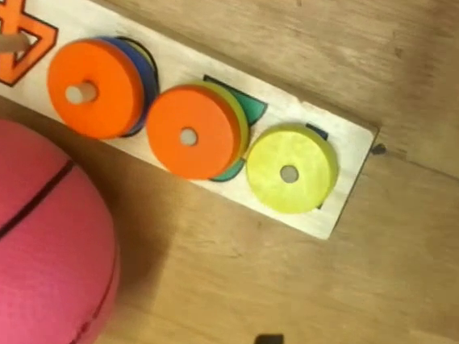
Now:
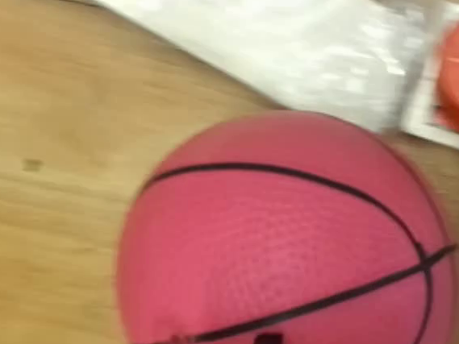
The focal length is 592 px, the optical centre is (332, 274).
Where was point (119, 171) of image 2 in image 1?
out of view
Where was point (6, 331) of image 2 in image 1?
out of view
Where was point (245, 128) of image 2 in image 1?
out of view
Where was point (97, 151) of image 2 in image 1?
out of view
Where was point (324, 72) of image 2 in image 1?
out of view
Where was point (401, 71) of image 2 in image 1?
out of view
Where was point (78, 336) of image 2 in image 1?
out of view
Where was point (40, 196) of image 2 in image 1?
out of view
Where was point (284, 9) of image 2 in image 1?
out of view
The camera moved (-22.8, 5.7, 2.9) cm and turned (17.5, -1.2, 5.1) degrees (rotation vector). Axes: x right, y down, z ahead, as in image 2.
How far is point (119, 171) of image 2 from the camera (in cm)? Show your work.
Match in image 1: out of view, so can't triangulate
Estimated depth: about 27.8 cm
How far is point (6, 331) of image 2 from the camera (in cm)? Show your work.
Match in image 1: out of view, so can't triangulate
Estimated depth: about 30.0 cm
